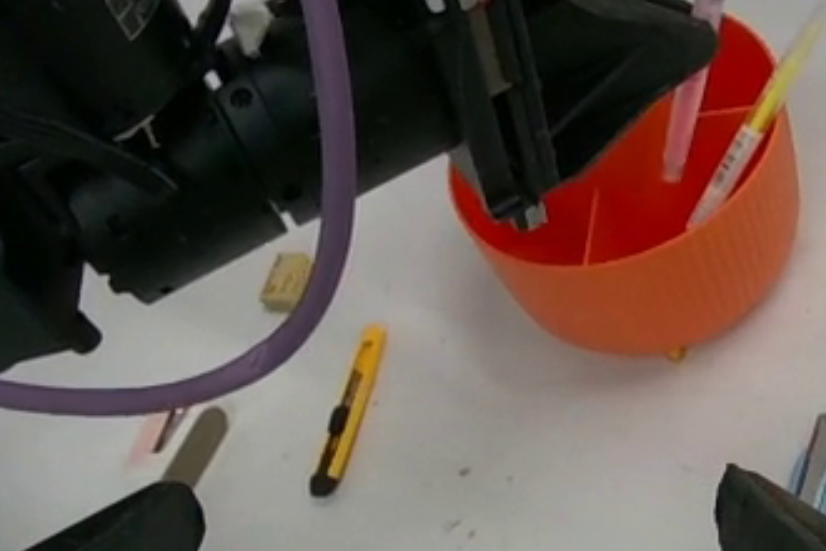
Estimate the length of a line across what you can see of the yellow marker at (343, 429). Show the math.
Physical span ≈ 10.1 cm
Edges: (319, 498), (380, 325)
Apparent span = √((380 − 319)² + (498 − 325)²) = 183 px
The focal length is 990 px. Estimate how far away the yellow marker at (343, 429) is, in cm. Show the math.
Depth = focal length × physical span ÷ apparent span = 990 × 10.1 ÷ 183 = 54.6 cm
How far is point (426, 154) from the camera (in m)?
0.285
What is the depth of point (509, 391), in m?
0.490
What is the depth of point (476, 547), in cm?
45.6
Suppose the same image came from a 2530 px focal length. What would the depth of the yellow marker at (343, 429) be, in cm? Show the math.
Depth = focal length × physical span ÷ apparent span = 2530 × 10.1 ÷ 183 = 139.6 cm
